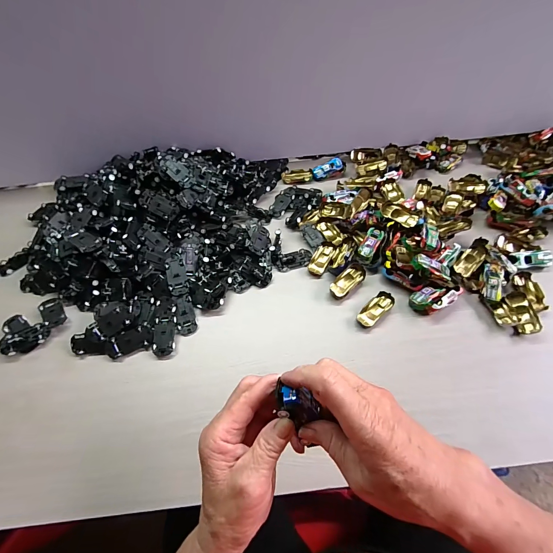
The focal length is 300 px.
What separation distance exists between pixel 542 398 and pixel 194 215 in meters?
0.589

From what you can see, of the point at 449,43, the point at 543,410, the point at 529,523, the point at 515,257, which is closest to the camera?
the point at 529,523

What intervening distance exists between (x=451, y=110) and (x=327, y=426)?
4.142 feet

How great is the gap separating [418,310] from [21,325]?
604 millimetres

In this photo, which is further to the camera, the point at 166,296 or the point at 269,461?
the point at 166,296

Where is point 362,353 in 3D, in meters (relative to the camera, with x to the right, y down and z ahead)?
(0.122, 0.109, 0.429)

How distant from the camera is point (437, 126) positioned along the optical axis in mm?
1136

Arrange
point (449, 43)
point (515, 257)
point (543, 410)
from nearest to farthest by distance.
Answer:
1. point (543, 410)
2. point (515, 257)
3. point (449, 43)

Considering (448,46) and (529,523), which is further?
(448,46)

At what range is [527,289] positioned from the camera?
45.9 cm

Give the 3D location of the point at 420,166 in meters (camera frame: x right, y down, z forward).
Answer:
(0.289, -0.220, 0.606)

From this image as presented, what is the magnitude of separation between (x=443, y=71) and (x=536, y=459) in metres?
1.187

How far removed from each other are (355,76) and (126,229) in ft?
3.709

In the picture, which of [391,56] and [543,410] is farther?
[391,56]

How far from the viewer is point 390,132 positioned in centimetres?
119.6

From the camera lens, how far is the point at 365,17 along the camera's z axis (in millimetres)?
1066

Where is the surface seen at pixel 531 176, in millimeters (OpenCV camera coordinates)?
(466, -184, 553)

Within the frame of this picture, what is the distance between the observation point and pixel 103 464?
14.59 inches

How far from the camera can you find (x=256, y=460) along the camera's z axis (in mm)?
221

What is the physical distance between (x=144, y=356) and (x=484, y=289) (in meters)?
0.510

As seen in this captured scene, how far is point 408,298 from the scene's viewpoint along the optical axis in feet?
1.518

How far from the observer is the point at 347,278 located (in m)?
0.485

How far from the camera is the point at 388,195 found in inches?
23.01
